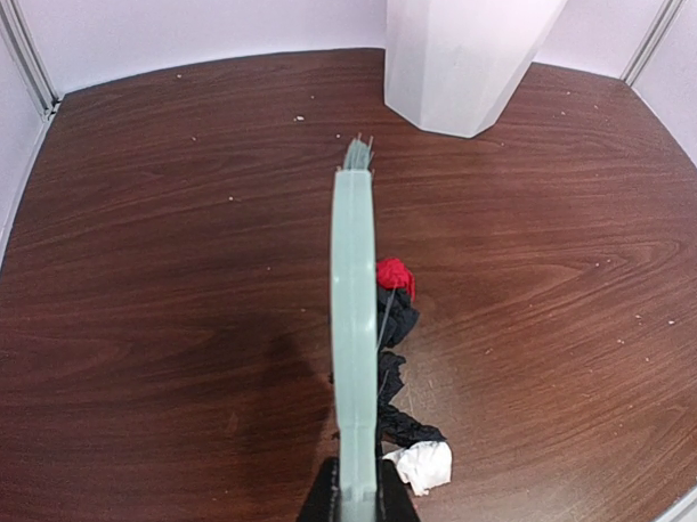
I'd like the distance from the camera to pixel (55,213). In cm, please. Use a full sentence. The image puts pixel (55,213) at a depth of 34.0 centimetres.
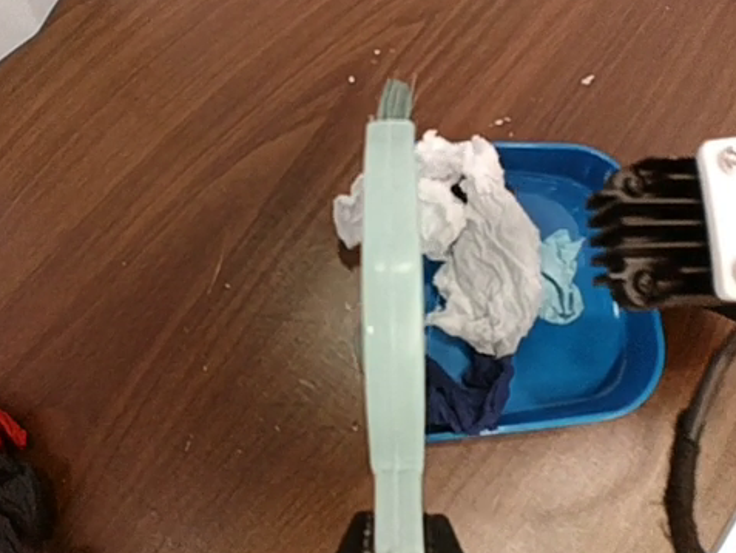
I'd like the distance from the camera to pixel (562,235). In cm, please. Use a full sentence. The image puts pixel (562,235) at a depth of 21.6 centimetres.
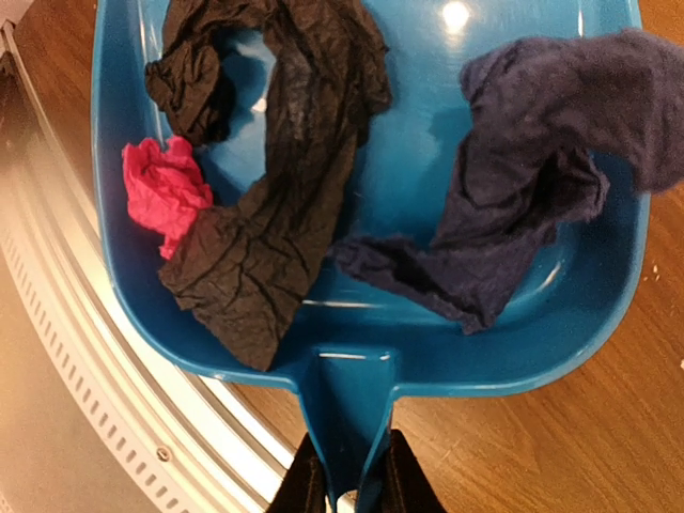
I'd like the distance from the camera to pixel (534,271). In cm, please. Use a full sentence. The image puts pixel (534,271) at a depth of 8.0 centimetres.
